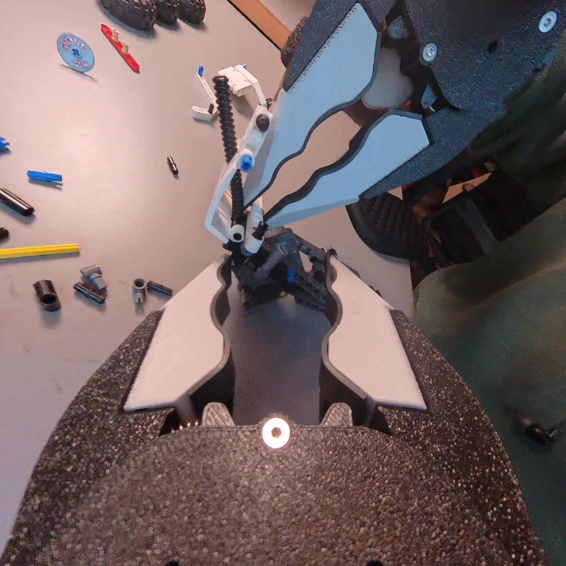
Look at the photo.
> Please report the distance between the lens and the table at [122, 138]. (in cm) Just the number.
19.7
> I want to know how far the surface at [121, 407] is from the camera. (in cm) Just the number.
6.0
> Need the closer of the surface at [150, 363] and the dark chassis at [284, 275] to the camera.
surface at [150, 363]
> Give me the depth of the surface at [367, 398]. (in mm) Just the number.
63
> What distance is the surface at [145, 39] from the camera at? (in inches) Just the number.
10.6
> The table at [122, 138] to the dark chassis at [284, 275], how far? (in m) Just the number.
0.181
